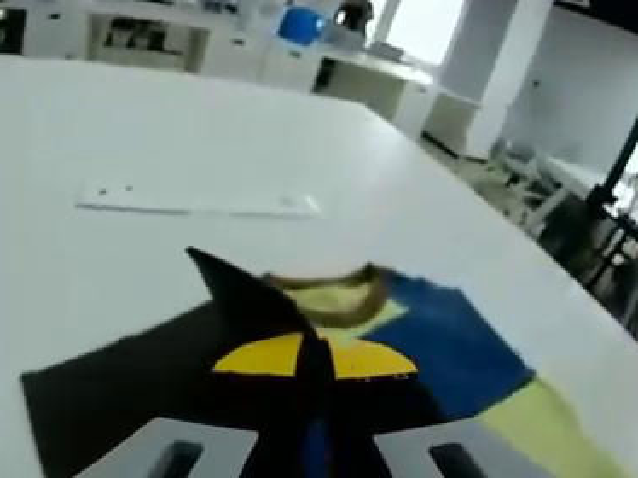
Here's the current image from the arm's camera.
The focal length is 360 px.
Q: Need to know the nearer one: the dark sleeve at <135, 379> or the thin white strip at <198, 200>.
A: It's the dark sleeve.
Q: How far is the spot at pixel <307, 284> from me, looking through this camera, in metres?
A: 0.342 metres or so.
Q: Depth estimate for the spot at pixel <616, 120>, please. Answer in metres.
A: That's 2.934 metres.
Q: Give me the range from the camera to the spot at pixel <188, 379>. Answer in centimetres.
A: 22.7 centimetres from the camera.
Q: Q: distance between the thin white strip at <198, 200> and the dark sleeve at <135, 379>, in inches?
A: Around 9.3 inches, point to point.
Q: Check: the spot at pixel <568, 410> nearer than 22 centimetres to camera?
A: no
